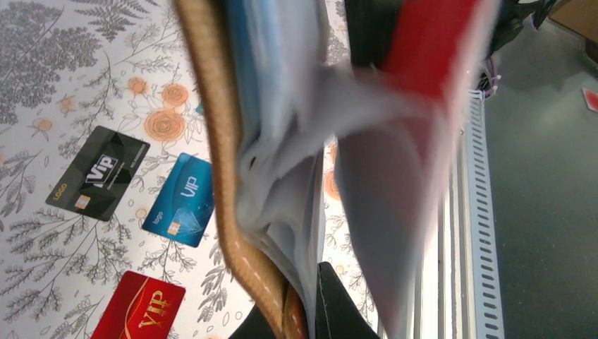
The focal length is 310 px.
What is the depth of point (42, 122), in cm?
28.5
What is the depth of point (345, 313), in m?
0.06
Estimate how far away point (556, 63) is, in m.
0.63
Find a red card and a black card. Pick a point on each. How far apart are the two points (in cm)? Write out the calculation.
Red card: at (146, 300), depth ~ 25.7 cm
Black card: at (90, 188), depth ~ 27.6 cm
Difference across the image ~ 11.1 cm
Depth difference = 27.6 - 25.7 = 1.9 cm
Distance = sqrt(difference across the image**2 + depth difference**2) = sqrt(11.1**2 + 1.9**2) = 11.3 cm
